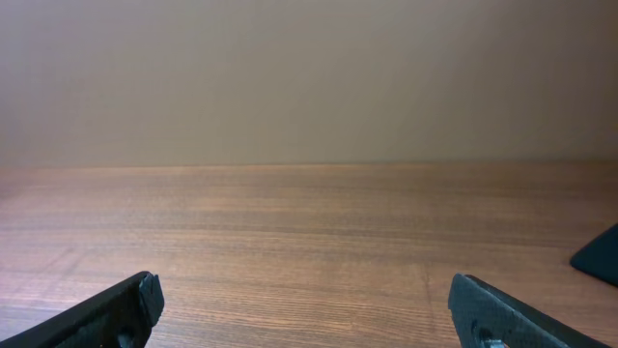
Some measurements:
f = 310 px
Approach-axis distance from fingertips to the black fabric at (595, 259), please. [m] 0.200 metres
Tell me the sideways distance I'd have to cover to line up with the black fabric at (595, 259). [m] 0.314 metres to the right
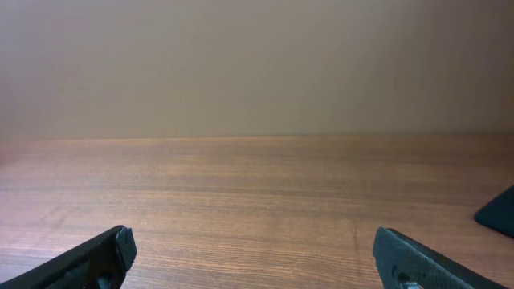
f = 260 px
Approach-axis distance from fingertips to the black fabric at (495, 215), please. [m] 0.199 metres
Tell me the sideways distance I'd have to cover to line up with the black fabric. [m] 0.313 metres to the right
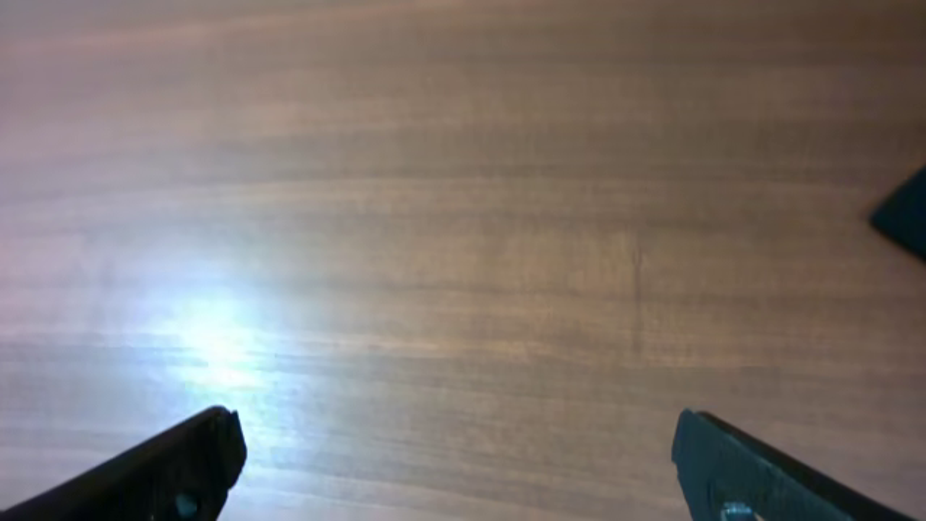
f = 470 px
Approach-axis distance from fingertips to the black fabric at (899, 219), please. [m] 0.231 metres
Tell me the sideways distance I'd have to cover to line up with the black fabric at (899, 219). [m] 0.300 metres to the right
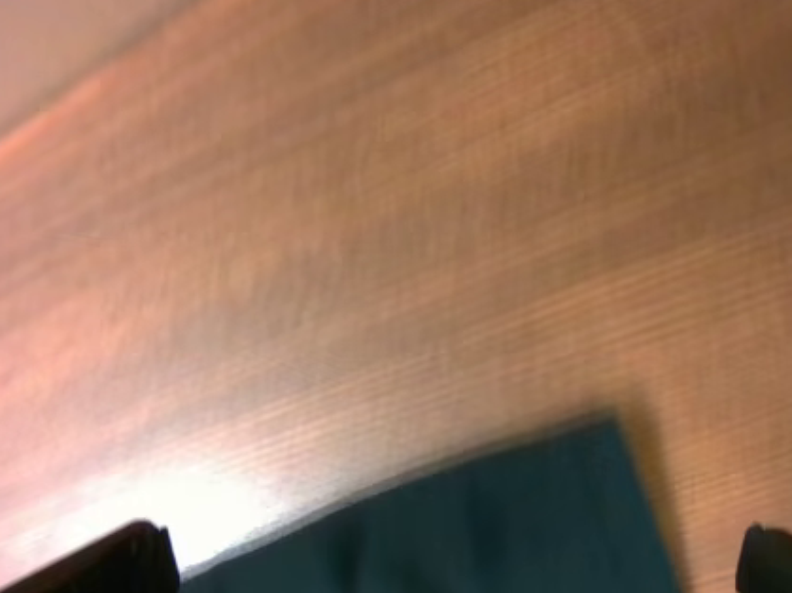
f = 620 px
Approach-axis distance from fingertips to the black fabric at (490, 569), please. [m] 0.076 metres
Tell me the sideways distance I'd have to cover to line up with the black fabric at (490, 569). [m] 0.010 metres to the right
